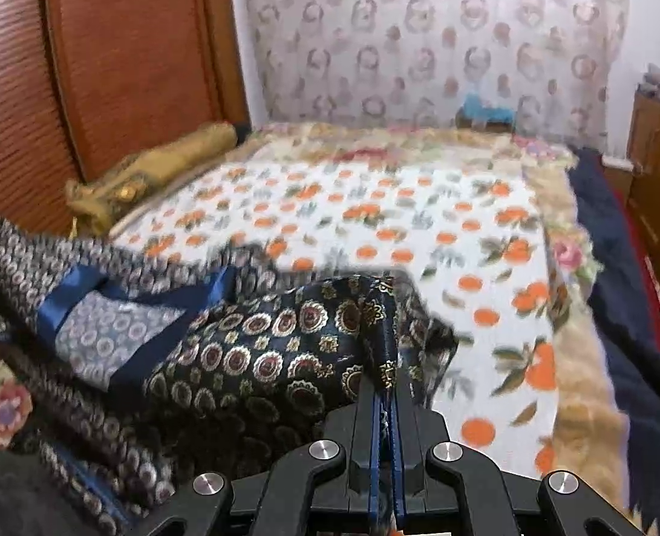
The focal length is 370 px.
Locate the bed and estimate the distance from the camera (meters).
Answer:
[366,217], 0.414 meters

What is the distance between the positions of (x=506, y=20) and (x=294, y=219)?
6.518 feet

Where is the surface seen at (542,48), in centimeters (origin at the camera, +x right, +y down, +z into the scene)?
(112.1, -124.2, 154.2)

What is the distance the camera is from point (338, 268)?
349mm

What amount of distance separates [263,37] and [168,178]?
2092 mm

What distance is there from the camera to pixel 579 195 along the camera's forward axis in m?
0.933

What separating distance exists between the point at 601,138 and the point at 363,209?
82.03 inches

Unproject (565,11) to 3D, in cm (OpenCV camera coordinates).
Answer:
(120.2, -142.0, 134.8)

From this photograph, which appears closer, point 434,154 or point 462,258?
point 462,258

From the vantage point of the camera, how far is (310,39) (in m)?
2.031

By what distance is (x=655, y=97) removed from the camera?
120.9cm

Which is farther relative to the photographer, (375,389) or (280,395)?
(280,395)

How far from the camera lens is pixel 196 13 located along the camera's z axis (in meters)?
1.206

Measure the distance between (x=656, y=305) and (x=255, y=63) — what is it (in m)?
2.562

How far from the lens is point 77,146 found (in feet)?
2.976

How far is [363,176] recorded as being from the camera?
0.500 metres

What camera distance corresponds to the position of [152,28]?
1036mm

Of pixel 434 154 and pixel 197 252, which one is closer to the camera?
pixel 197 252
